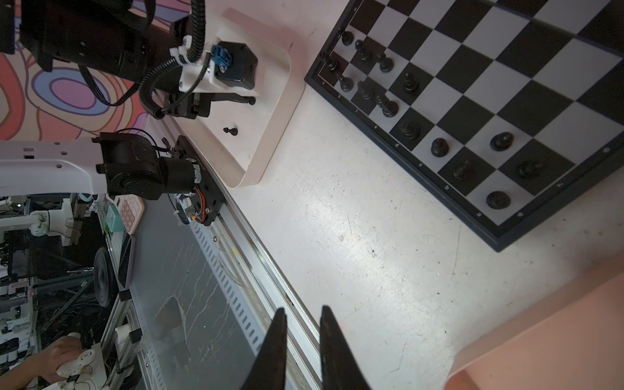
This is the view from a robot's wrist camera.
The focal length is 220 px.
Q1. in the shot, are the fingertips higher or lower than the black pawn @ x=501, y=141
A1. lower

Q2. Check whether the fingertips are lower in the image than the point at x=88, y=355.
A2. no

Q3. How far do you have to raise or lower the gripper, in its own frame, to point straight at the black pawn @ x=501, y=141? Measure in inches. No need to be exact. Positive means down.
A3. -2

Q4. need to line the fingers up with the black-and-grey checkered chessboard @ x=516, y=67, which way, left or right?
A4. right

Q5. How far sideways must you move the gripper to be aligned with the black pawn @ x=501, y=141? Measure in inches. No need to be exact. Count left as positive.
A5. -6

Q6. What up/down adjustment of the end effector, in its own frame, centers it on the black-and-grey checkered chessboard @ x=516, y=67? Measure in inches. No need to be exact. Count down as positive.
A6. -4

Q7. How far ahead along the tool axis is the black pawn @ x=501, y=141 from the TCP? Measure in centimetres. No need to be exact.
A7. 10

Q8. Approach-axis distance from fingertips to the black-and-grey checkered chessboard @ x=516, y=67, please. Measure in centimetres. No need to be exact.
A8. 12

